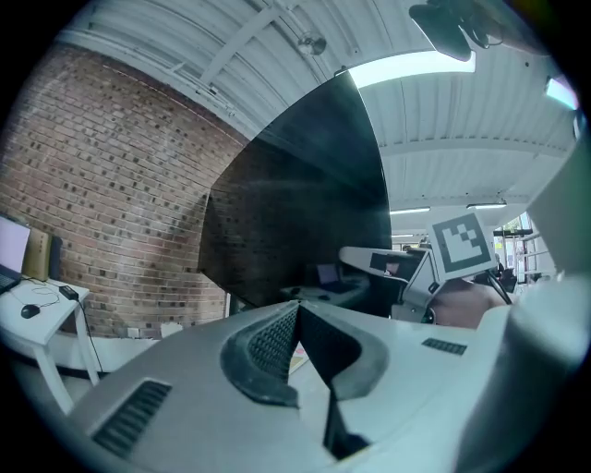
**Question:** Compute the depth of the point at (x=402, y=181) in camera coordinates.
**Answer:** 91.2 inches.

**Question:** In this picture, how far from the camera is the point at (x=184, y=176)?
**Answer:** 37.1 inches.

**Question:** So how far away from us is the point at (x=235, y=139) in this picture?
**Answer:** 52.9 inches.

**Question:** Compared with the point at (x=419, y=182), is the point at (x=171, y=277) farther from the camera?
**Answer:** Nope.

